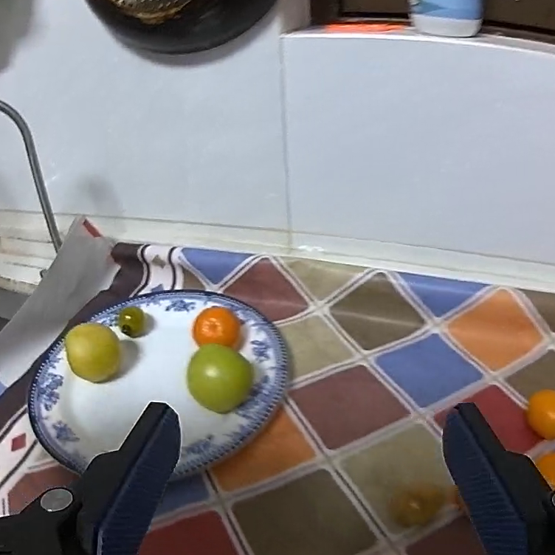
How much distance separates the camera from the plate at [81, 421]?
1) 59.7 centimetres
2) 15.8 centimetres
3) 8.1 centimetres
4) 30.7 centimetres
Answer: 4) 30.7 centimetres
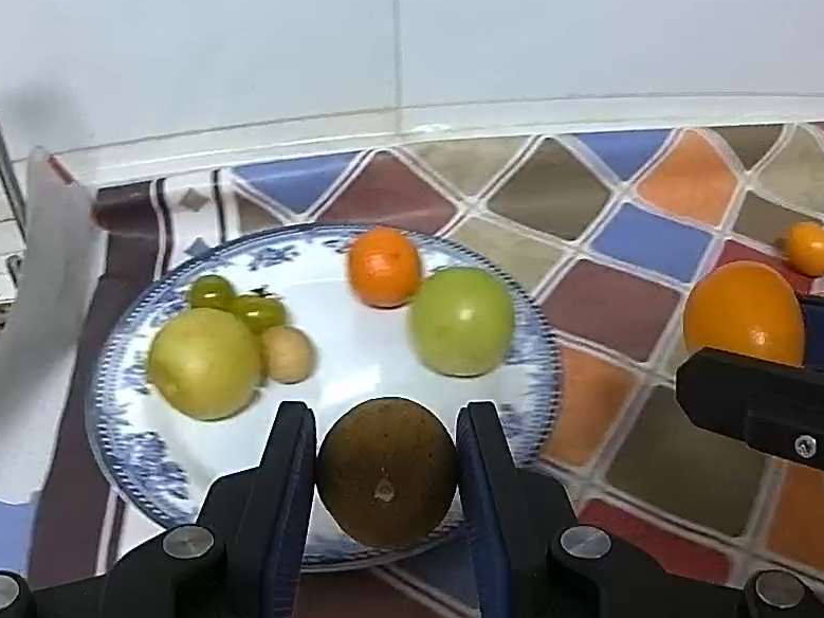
How much distance separates the camera from the brown round fruit at [389, 455]?
1) 22.7 centimetres
2) 11.0 centimetres
3) 15.8 centimetres
4) 7.6 centimetres
Answer: 2) 11.0 centimetres
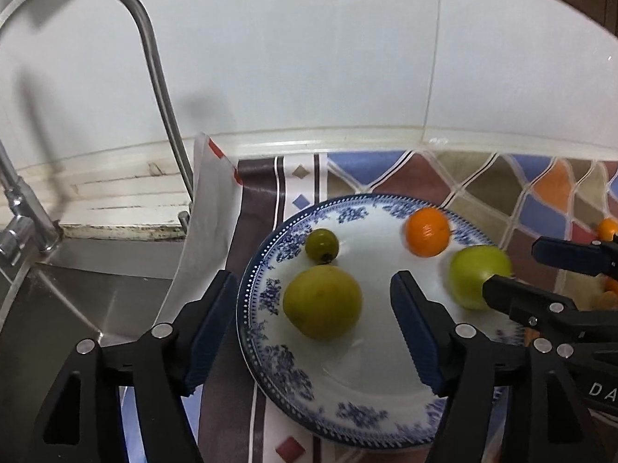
How much distance separates the camera from the small orange at [426, 229]?
1) 20.9 centimetres
2) 9.6 centimetres
3) 14.2 centimetres
4) 6.6 centimetres
Answer: 1) 20.9 centimetres
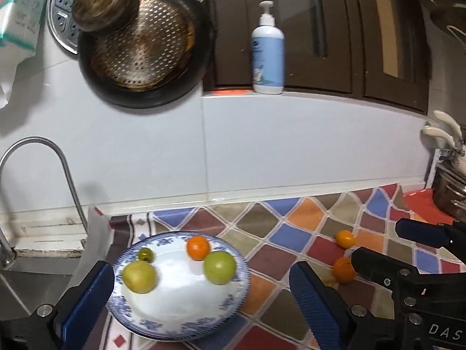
How much distance separates the camera from the soap bottle at [267, 38]?
1) 53.3 centimetres
2) 31.6 centimetres
3) 18.7 centimetres
Answer: 2) 31.6 centimetres
